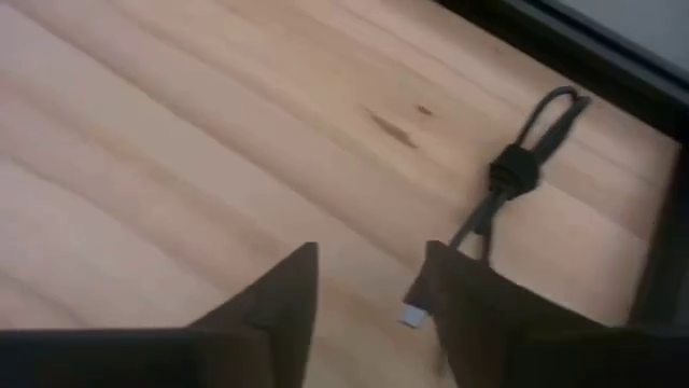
**Question:** Give the distance from the end effector fingertips to the black frame rail seen at [603, 65].
1) 109 mm
2) 165 mm
3) 379 mm
4) 250 mm
**Answer:** 2

